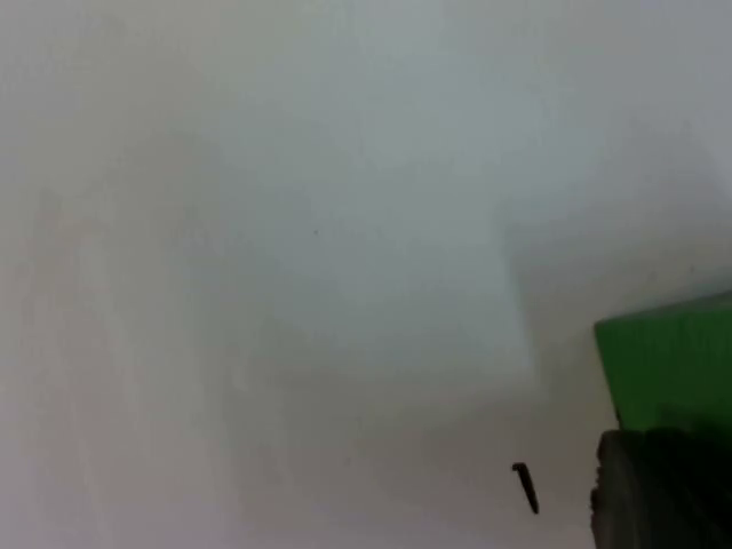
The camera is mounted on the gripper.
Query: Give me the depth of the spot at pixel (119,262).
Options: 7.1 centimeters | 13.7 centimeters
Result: 13.7 centimeters
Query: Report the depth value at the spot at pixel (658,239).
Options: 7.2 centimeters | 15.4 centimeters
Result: 15.4 centimeters
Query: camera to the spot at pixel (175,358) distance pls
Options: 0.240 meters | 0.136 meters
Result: 0.136 meters
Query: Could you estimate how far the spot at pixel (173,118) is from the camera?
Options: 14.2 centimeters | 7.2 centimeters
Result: 14.2 centimeters
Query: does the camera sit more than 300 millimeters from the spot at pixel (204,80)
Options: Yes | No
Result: No
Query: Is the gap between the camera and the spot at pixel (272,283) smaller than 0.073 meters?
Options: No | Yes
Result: No
